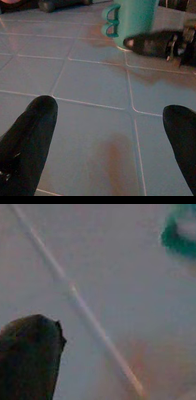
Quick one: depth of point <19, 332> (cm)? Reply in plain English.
Roughly 8.7 centimetres from the viewpoint.

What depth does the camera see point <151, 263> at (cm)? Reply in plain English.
Roughly 20.8 centimetres.

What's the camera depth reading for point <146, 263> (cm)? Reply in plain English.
21.0 centimetres.

